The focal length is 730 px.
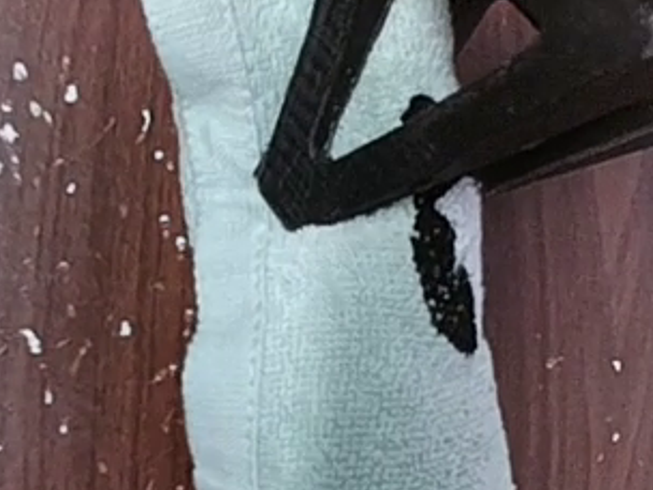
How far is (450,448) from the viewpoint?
12.2 centimetres

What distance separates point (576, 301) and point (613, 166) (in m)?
0.043

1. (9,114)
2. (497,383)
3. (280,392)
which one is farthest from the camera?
(497,383)

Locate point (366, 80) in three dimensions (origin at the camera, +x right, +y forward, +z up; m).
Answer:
(0.007, 0.128, 0.029)

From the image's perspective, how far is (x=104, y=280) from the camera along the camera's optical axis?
15.7cm

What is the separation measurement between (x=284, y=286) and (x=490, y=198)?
86mm

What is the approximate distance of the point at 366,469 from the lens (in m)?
0.118

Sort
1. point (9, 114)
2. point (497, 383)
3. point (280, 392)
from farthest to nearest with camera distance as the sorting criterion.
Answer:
point (497, 383)
point (9, 114)
point (280, 392)

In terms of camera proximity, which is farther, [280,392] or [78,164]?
[78,164]

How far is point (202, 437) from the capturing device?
130mm

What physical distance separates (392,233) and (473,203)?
0.73 inches

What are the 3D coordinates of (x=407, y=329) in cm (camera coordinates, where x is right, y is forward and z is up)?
(1.4, 12.2, -1.4)

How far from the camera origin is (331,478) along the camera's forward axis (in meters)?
0.118

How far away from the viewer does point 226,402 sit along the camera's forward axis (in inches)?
5.01

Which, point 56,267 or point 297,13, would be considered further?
point 56,267

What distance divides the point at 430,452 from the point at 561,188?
10.8 cm

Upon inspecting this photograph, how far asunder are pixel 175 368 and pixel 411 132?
7.9 cm

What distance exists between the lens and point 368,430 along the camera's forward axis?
11.8cm

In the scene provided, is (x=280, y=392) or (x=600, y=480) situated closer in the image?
(x=280, y=392)

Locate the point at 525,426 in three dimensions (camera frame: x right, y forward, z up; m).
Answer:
(0.055, 0.192, -0.048)

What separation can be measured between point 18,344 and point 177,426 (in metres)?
0.041

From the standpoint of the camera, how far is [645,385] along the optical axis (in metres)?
0.208

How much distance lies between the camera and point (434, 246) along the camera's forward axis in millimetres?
126
